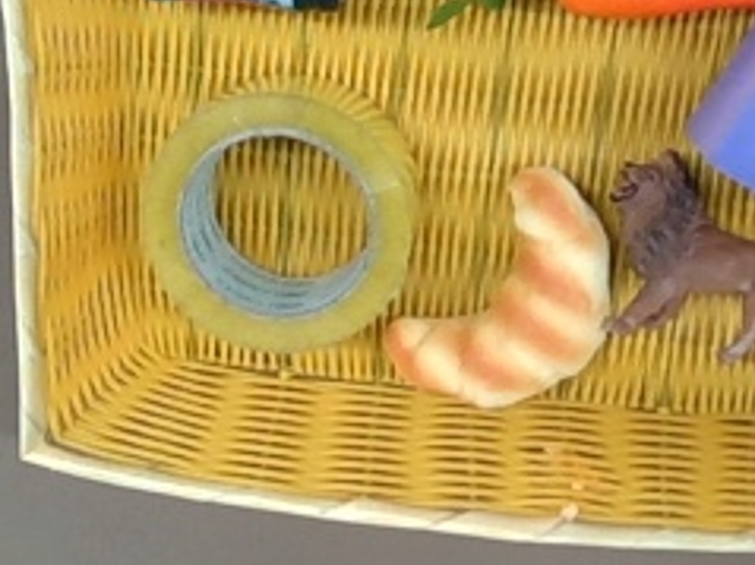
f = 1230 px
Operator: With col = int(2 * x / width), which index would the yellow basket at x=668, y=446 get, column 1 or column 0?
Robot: Column 1.
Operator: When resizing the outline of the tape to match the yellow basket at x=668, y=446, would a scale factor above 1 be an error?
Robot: No.
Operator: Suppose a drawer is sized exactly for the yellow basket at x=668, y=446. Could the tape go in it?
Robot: Yes.
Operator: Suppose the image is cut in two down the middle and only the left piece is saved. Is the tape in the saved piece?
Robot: Yes.
